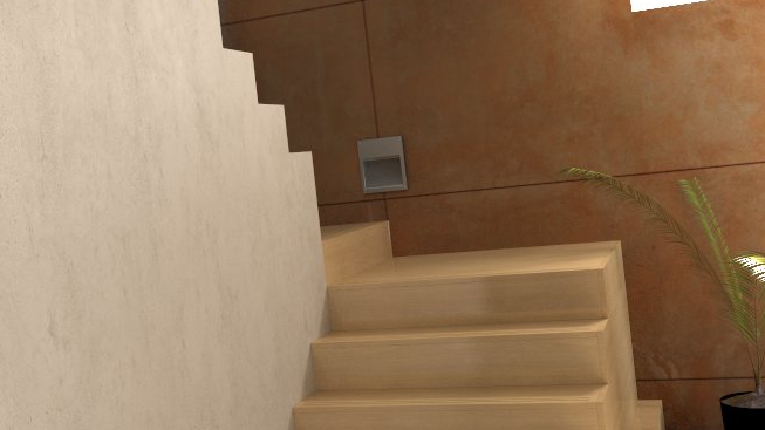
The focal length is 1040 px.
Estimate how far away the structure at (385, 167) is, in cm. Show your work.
Endpoints: (379, 138), (385, 191)
True size ≈ 26.4 cm
Size in the image = √((385 − 379)² + (191 − 138)²) = 53 px
Depth = focal length × true size / size in the image = 1040 × 26.4 / 53 = 518.0 cm
